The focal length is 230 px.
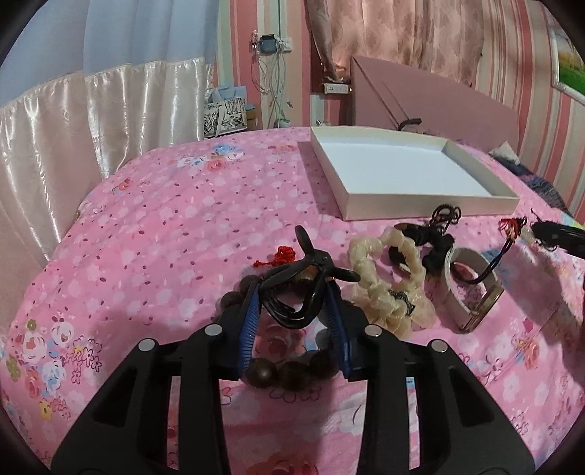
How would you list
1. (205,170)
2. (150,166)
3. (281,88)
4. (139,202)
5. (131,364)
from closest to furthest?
(131,364)
(139,202)
(205,170)
(150,166)
(281,88)

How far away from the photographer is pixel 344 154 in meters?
0.361

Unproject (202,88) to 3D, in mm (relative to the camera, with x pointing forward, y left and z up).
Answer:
(610, 306, 494)

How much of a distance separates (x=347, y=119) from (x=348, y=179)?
3.790 ft

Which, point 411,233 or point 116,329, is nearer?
point 116,329

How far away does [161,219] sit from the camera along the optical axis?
0.217 m

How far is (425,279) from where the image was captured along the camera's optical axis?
16.7 cm

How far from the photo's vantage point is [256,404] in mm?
102

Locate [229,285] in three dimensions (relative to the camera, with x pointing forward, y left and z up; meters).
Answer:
(0.171, 0.050, -0.041)

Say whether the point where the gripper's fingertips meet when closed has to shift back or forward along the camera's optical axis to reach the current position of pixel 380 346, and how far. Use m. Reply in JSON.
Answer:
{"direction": "back", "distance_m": 0.066}

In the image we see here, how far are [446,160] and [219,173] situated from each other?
44.1 cm

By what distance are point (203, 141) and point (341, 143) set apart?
285 mm

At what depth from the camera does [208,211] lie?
243 mm

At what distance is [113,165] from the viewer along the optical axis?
1.249 feet

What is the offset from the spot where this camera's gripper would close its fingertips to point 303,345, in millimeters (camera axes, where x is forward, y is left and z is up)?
(2, -7, -37)

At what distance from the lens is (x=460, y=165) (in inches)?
14.21

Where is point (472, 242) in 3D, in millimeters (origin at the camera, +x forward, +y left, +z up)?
(199, -208, -10)

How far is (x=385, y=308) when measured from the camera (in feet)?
0.389

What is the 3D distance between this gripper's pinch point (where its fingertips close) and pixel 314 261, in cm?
2.4

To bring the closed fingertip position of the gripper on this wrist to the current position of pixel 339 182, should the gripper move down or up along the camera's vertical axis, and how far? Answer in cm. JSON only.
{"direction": "up", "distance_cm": 8.8}

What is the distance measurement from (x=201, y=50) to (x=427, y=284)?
868 mm

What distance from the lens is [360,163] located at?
33.7 cm

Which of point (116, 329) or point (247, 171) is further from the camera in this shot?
point (247, 171)

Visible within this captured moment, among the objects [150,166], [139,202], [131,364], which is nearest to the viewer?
[131,364]

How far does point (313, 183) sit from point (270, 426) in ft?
0.868

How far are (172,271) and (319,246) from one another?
0.440 ft

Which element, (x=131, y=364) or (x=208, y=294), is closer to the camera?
(x=131, y=364)
